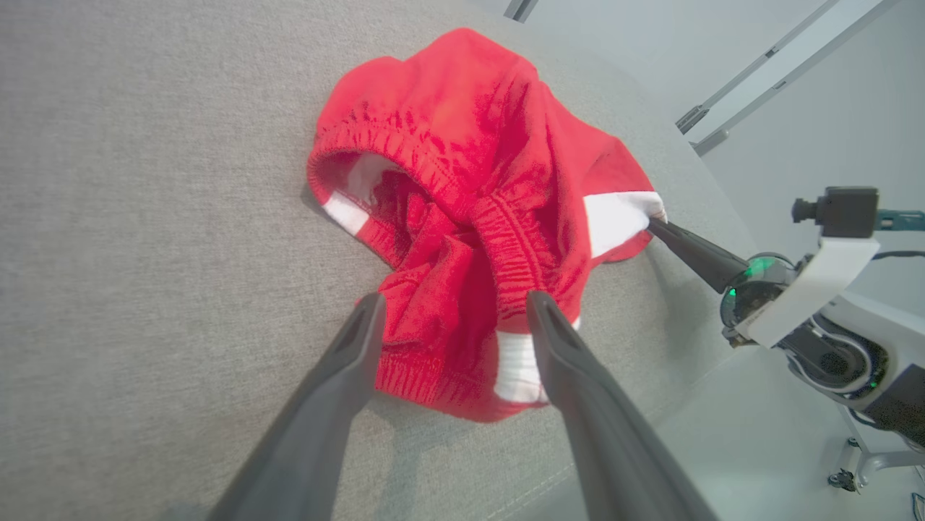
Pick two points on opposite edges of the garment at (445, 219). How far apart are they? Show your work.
True span: about 12.8 cm
Edge pixels: (315, 137), (579, 305)
Span in pixels = sqrt((579 - 315)^2 + (305 - 137)^2) = 313 px
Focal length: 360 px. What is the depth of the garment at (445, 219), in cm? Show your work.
Distance from the camera = focal length * true span / span in pixels = 360 * 12.8 / 313 = 14.7 cm
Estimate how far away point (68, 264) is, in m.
0.118
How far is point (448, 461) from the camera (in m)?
0.170
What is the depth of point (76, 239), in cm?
12.2
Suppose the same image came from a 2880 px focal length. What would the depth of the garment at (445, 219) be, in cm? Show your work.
Distance from the camera = focal length * true span / span in pixels = 2880 * 12.8 / 313 = 117.8 cm
